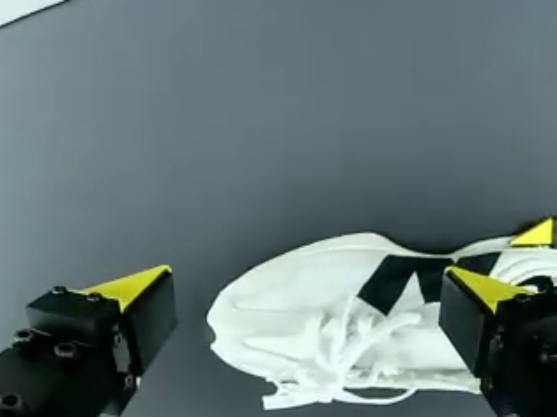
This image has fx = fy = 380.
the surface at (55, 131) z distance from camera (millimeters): 321
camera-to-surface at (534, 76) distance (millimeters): 269
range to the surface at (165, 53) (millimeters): 304
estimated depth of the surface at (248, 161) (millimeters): 301
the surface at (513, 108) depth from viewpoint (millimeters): 274
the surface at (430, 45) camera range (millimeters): 279
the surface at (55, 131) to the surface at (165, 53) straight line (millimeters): 140
